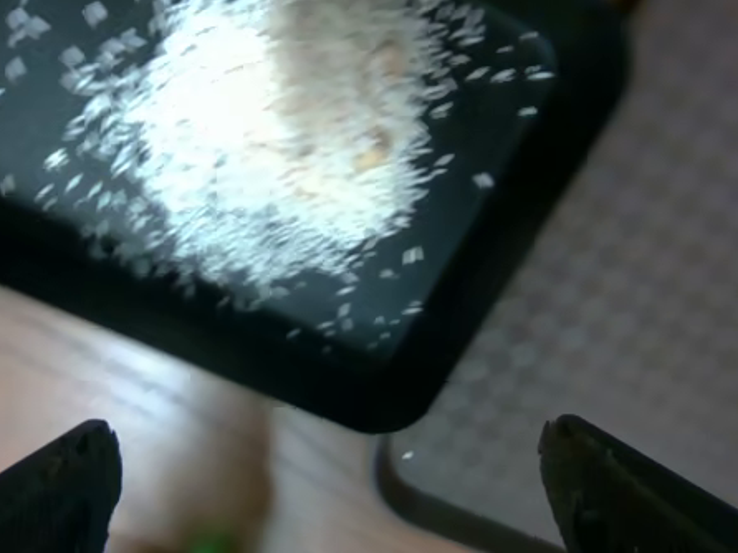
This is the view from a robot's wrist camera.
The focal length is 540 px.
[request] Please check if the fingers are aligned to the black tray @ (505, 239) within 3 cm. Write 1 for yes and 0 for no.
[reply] 0
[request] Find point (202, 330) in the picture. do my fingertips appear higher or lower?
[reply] lower
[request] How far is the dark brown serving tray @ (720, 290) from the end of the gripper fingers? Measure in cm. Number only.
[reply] 25.3
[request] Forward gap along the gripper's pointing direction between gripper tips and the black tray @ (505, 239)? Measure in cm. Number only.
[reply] 13.5
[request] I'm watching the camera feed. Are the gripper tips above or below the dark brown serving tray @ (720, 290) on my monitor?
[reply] below
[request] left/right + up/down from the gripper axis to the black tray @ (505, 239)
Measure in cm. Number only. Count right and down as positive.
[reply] [7.5, 2.1]
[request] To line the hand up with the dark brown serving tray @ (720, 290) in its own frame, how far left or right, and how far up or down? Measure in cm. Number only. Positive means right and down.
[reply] [19.2, 5.7]
